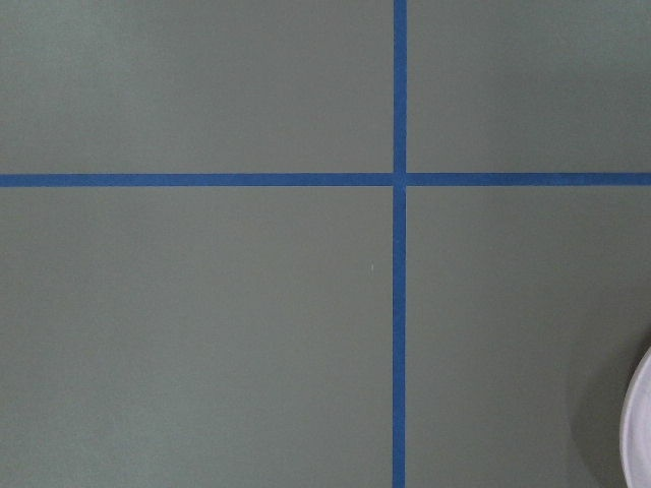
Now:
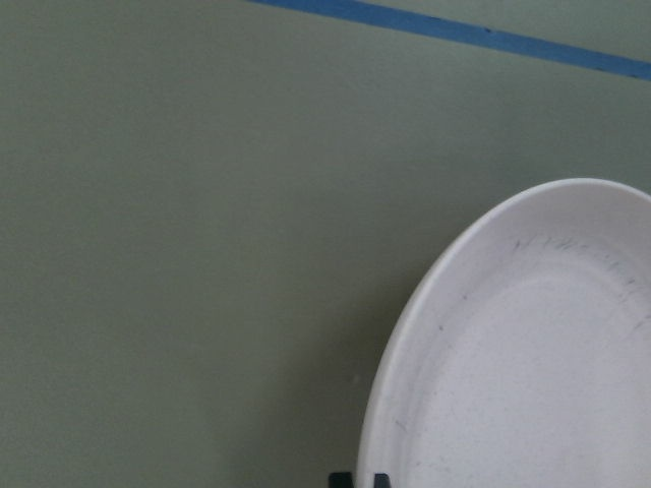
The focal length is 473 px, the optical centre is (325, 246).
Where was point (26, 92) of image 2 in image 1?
[502, 254]
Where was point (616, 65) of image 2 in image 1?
out of view
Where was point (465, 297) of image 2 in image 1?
out of view
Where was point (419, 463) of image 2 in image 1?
out of view
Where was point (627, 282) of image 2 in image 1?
out of view
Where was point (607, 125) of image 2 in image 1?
out of view
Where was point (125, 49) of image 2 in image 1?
[544, 226]
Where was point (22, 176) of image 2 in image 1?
[503, 294]
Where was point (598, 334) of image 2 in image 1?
out of view
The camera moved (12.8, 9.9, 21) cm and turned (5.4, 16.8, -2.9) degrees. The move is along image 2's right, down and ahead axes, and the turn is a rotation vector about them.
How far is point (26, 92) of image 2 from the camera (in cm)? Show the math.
Match in image 1: (502, 254)
Lens distortion: small
Without the rotation = (502, 254) rotated by (-5.4, -16.8, 2.9) degrees = (355, 302)
Disparity in x = 355 − 26 = 329 px
Pixels from centre = 355 − 325 = 30 px
Depth = (focal length × move right − pixels from centre × move ahead) / disparity = (473 × 12.8 − 30 × 21) / 329 = (6054.4 − 630) / 329 = 5424.4 / 329 = 16.5 cm
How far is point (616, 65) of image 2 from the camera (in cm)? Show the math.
Match in image 1: out of view, so can't triangulate
Estimated depth ≈ 23.6 cm
